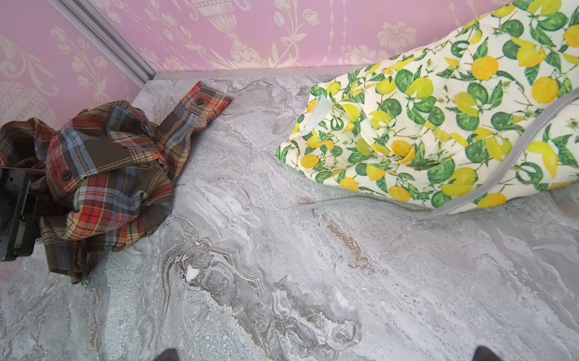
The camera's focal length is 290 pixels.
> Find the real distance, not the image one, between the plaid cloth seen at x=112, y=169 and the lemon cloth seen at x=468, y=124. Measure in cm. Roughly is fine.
43 cm
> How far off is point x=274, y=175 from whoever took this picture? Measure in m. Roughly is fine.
0.39 m
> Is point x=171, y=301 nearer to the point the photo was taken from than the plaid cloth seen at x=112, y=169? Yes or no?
Yes
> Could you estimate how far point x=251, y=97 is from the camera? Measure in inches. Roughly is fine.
20 in
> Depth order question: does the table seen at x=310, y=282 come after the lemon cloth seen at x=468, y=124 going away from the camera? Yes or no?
Yes
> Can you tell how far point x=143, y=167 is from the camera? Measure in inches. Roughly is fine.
18 in
